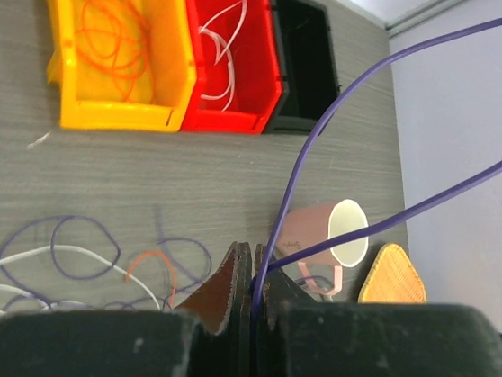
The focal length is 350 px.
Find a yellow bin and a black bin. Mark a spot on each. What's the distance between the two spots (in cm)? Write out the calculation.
Yellow bin: at (99, 28), depth ≈ 37.1 cm
Black bin: at (307, 62), depth ≈ 53.9 cm
Difference in the image plane ≈ 24.6 cm
Depth difference = 53.9 − 37.1 = 16.8 cm
Total distance = √(difference in the image plane² + depth difference²) = √(24.6² + 16.8²) = 29.8 cm
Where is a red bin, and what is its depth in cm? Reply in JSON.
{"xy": [255, 68], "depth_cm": 45.2}
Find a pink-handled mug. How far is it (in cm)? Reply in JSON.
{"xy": [309, 226], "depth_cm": 44.0}
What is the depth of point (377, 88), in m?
0.73
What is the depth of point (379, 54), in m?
0.75
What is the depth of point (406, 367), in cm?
3.1
